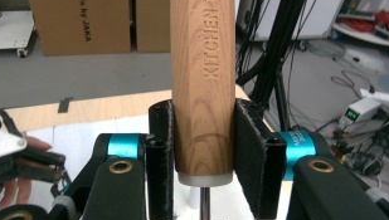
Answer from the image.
the spot at column 383, row 14 depth: 2.4 m
the spot at column 50, row 92 depth: 1.5 m
the spot at column 279, row 15 depth: 1.3 m
